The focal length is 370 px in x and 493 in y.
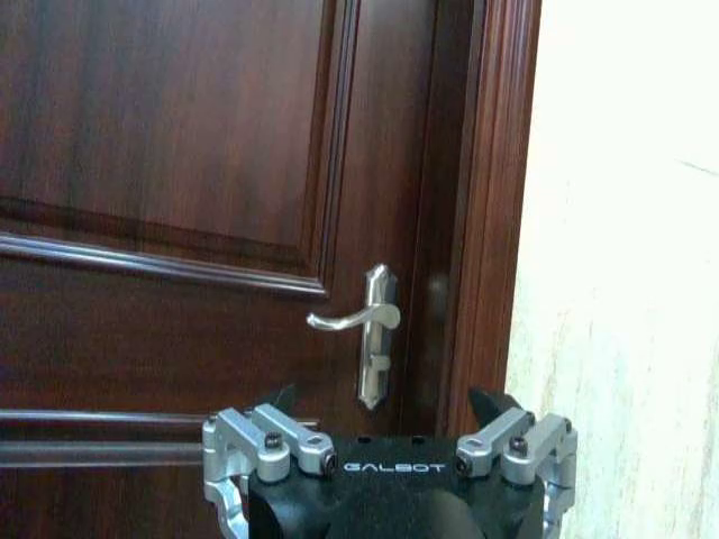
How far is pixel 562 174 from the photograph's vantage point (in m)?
0.47

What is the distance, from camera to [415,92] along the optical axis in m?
0.51

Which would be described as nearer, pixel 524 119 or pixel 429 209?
pixel 524 119

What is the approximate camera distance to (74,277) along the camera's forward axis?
0.40 metres

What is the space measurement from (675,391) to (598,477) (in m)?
0.17

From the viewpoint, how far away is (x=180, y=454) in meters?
0.43

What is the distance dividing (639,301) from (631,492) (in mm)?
204

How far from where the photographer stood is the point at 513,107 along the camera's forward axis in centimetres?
43.0

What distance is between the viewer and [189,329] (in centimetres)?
43.1

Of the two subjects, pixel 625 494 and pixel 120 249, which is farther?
pixel 625 494

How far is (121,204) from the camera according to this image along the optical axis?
1.356 feet

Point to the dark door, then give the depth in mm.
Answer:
(169, 167), 427 mm

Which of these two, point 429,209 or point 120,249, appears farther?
point 429,209

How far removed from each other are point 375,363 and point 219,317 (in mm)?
199

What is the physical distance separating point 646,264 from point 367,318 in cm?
40.4

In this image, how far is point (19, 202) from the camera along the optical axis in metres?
0.39

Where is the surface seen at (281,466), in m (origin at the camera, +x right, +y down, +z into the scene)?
(-0.029, 0.052, 0.130)

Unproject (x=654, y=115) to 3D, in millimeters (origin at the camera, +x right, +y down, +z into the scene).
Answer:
(412, -167, 518)
